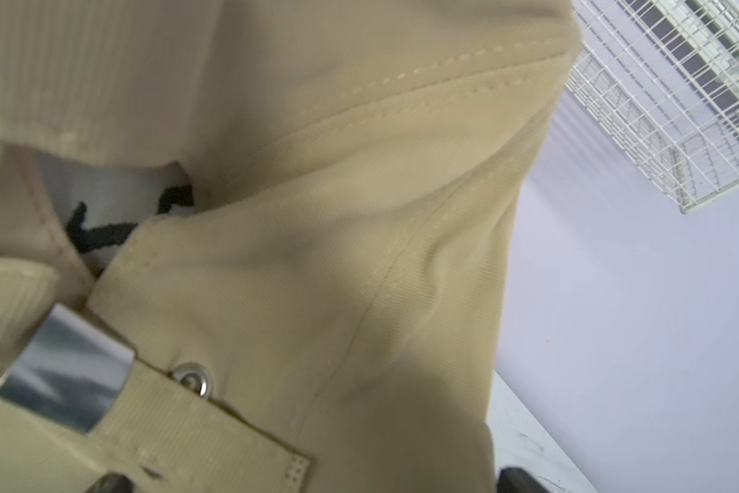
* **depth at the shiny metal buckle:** 0.087 m
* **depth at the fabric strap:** 0.095 m
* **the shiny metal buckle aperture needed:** 0.021 m
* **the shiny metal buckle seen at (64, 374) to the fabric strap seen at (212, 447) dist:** 0.035 m
